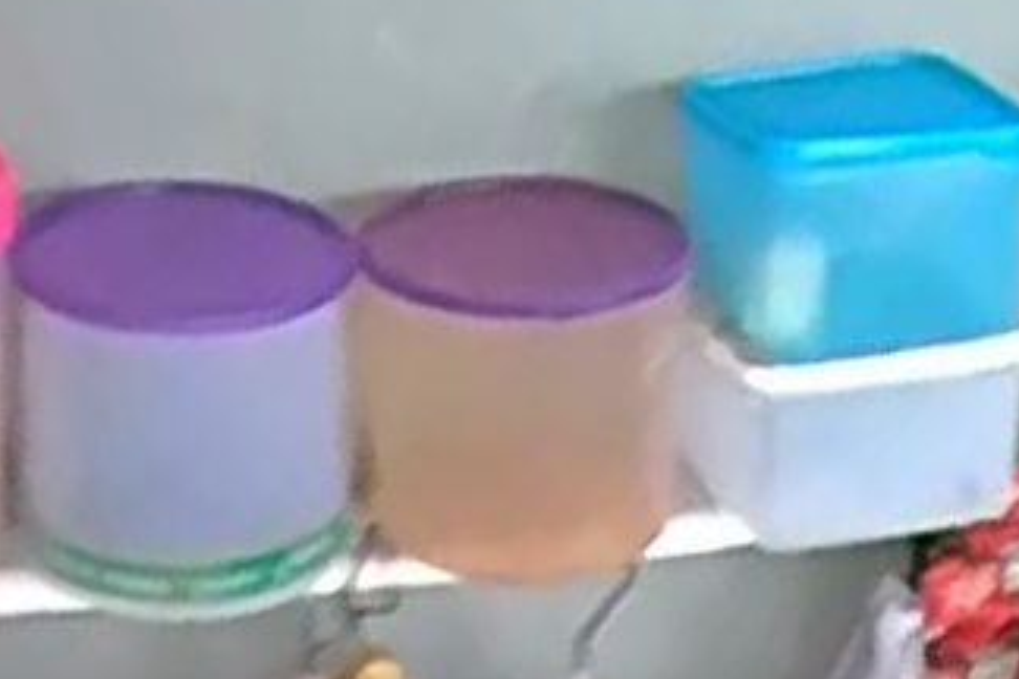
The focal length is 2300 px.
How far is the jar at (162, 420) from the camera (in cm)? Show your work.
Edge pixels: (181, 180), (181, 607)
Physical size ≈ 18.2 cm
Size in the image = 607 - 180 = 427 px
Depth = focal length × physical size / size in the image = 2300 × 18.2 / 427 = 98.0 cm
